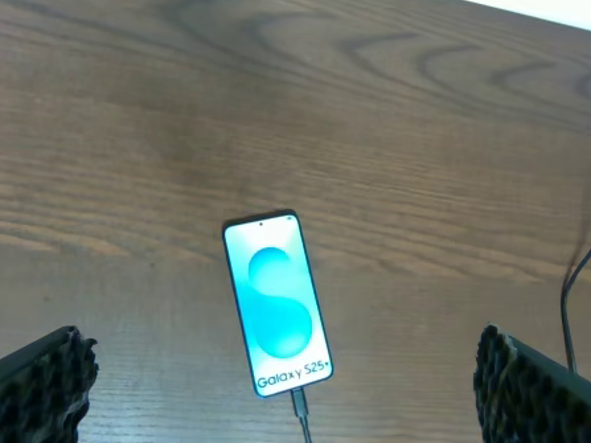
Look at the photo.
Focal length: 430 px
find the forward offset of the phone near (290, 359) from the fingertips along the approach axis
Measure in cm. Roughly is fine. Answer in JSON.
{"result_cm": 22}
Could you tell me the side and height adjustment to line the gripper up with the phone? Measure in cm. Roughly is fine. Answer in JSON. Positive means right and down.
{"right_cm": 0, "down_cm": 22}
